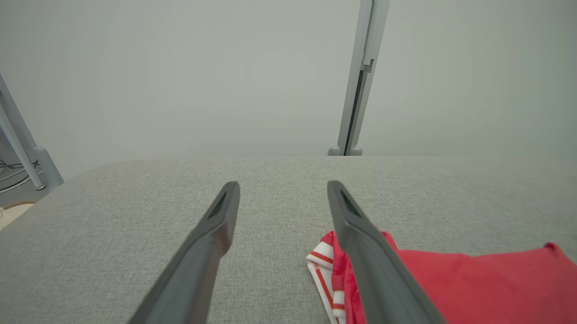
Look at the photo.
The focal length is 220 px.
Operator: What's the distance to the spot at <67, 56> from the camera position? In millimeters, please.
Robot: 557 millimeters
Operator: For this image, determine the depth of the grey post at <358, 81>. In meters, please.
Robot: 0.663 meters
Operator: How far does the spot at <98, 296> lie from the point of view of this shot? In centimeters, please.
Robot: 17.0 centimeters
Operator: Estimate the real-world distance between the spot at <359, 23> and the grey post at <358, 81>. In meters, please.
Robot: 0.151 meters
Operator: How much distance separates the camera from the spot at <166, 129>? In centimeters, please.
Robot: 68.4 centimeters
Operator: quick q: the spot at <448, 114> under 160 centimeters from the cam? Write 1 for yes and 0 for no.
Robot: 1
